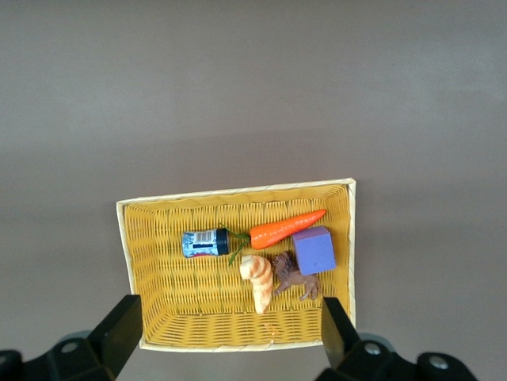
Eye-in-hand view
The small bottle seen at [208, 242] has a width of 4.0 centimeters.
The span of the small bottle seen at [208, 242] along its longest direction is 7.8 centimeters.
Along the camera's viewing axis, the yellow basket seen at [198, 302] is 58.9 centimeters out.
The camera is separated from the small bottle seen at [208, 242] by 52.2 centimeters.
